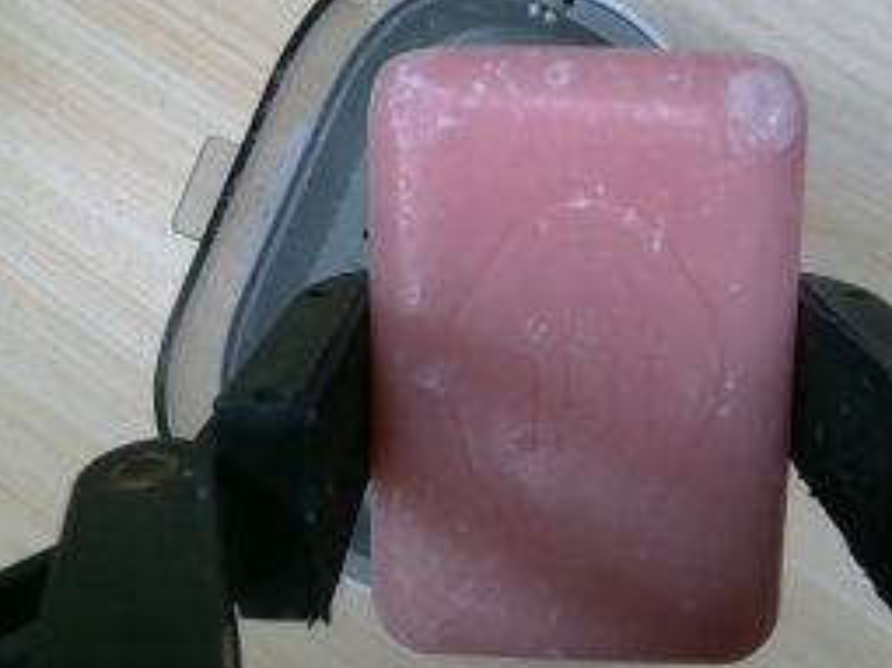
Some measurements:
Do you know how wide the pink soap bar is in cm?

4.9 centimetres

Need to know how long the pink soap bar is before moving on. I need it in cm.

7.1 centimetres

